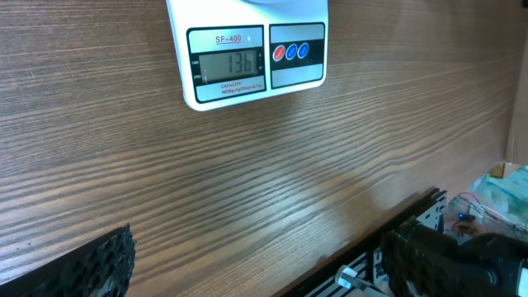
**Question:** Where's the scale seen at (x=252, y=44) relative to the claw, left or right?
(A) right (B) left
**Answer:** B

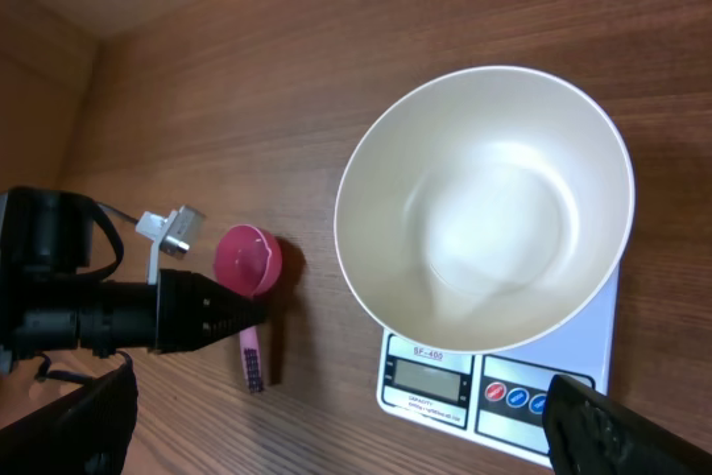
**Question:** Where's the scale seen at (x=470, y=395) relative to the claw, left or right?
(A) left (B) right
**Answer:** B

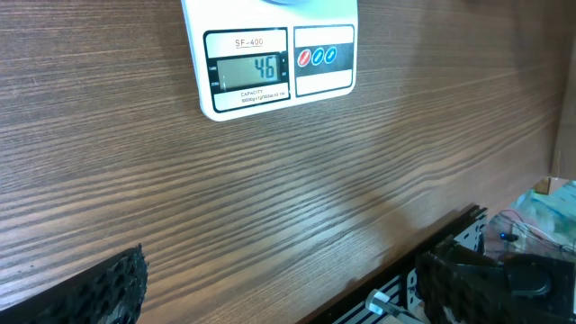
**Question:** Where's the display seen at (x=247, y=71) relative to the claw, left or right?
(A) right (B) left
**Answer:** B

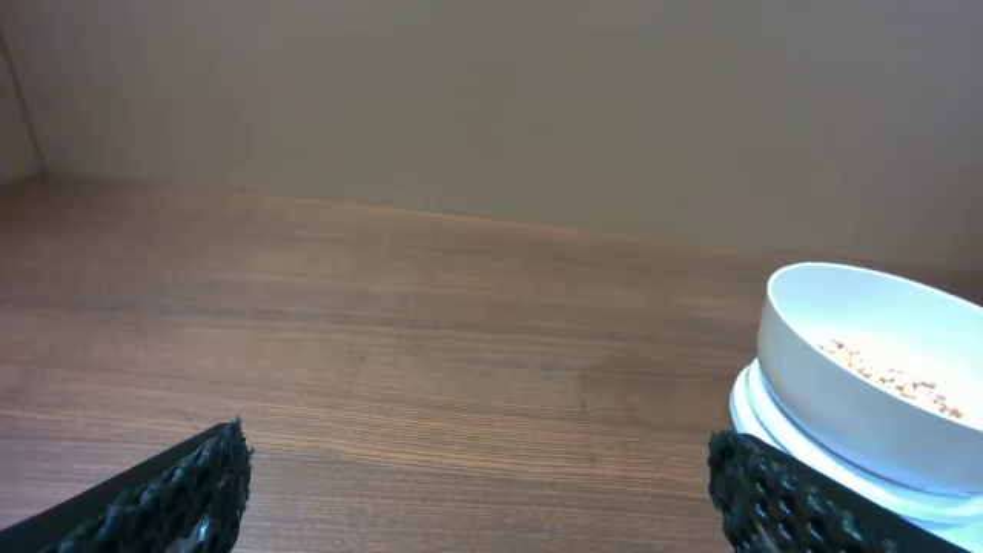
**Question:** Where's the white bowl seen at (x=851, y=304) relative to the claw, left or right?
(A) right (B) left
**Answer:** A

